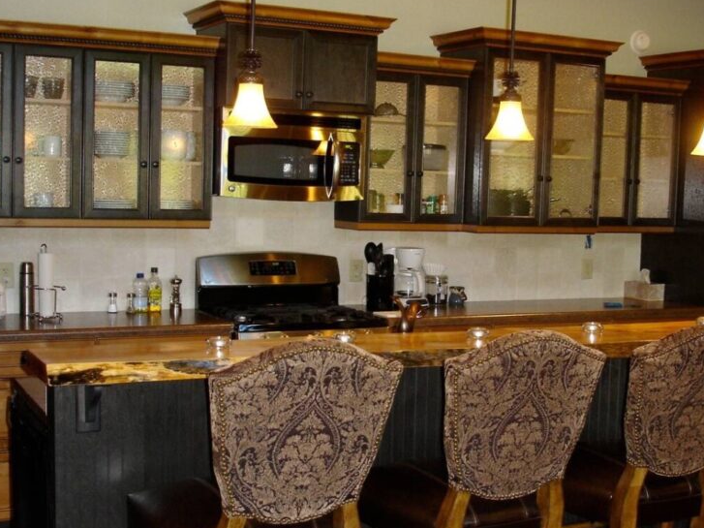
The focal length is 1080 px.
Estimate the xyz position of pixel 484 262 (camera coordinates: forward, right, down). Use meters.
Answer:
(6.18, 0.76, -0.01)

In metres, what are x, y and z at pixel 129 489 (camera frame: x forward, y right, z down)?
(2.94, -0.60, 0.61)

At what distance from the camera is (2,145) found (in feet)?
15.7

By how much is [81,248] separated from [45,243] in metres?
0.17

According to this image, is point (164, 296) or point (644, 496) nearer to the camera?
point (644, 496)

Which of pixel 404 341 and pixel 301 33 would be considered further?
pixel 301 33

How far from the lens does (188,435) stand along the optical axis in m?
3.03

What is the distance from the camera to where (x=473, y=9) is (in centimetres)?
600

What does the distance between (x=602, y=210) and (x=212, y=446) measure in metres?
4.18

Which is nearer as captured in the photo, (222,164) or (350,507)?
(350,507)

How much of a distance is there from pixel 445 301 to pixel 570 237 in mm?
954

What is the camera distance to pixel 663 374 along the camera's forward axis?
2.84m

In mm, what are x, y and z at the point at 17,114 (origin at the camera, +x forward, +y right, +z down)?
(4789, -1454, -649)

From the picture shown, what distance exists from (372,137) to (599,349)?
2610 mm

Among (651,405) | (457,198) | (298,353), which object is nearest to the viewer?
(298,353)

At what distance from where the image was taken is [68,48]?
4.85 meters

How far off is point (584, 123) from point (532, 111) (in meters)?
0.34

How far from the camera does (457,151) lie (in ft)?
18.8

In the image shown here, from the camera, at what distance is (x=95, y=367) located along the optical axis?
2.73 meters

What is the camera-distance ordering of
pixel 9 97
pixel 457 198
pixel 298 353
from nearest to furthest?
pixel 298 353, pixel 9 97, pixel 457 198

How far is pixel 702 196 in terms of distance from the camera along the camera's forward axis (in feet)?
20.2

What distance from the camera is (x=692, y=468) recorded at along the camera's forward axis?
9.80ft

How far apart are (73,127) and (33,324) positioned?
2.92 feet
